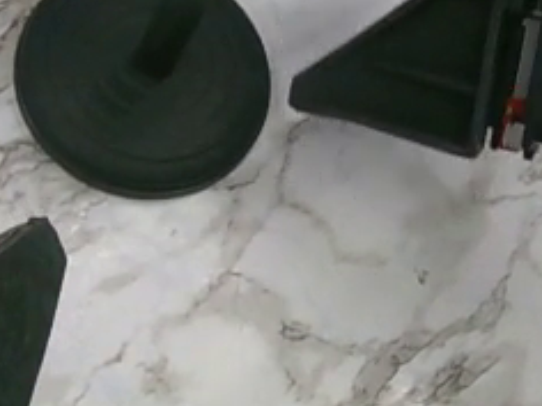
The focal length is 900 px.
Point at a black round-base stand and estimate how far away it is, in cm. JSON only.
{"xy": [134, 136], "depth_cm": 37.2}
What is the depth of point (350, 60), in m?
0.334
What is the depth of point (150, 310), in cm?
36.6
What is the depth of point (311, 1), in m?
0.447
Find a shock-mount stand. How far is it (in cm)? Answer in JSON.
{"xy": [138, 58], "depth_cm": 37.5}
